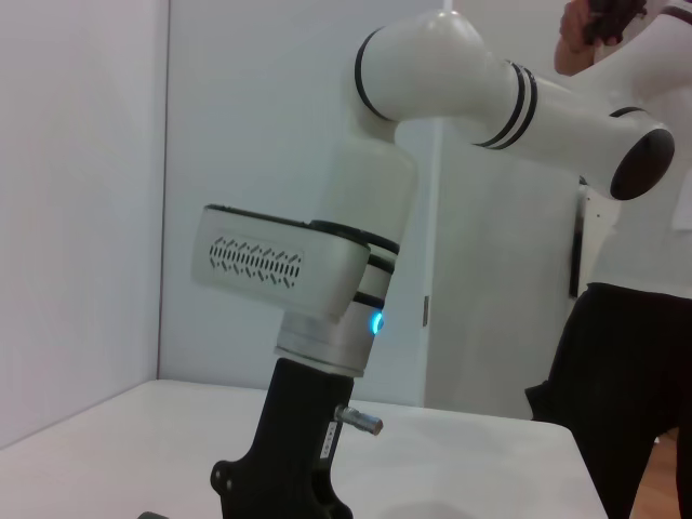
Question: Is the distance from the camera to the spot at pixel (x=689, y=362) greater than the distance to the spot at pixel (x=377, y=486)?
Answer: yes

Question: Let me know the depth of the spot at pixel (x=521, y=204). In centimeters, please. A rough figure will do.
Answer: 186cm, roughly.

Question: What is the Euclidean distance between the spot at pixel (x=521, y=204) and the spot at pixel (x=377, y=486)? In centimeters, please. A rough figure will do.
Answer: Looks like 137cm.

Question: Please determine how far apart the spot at pixel (x=174, y=210) and the spot at pixel (x=239, y=358) are. In centimeters, please. A rough figure will do.
Answer: It's about 23cm.

Question: Which one is more distant from the lens: the spot at pixel (x=102, y=500) or the spot at pixel (x=174, y=210)?
Answer: The spot at pixel (x=174, y=210) lies farther out.

Question: Give me the direct distance from the spot at pixel (x=102, y=500) to the spot at pixel (x=310, y=21). In centimeters, please. A rough figure will do.
Answer: My estimate is 65cm.

Question: From this vantage point, how far off is the spot at pixel (x=310, y=21)? In centimeters, please. A rough figure will do.
Answer: Close to 90cm.

Question: What's the range from the camera to the spot at pixel (x=239, y=358)? In centimeters, please. A rough figure will do.
Answer: The camera is 95cm from the spot at pixel (x=239, y=358).

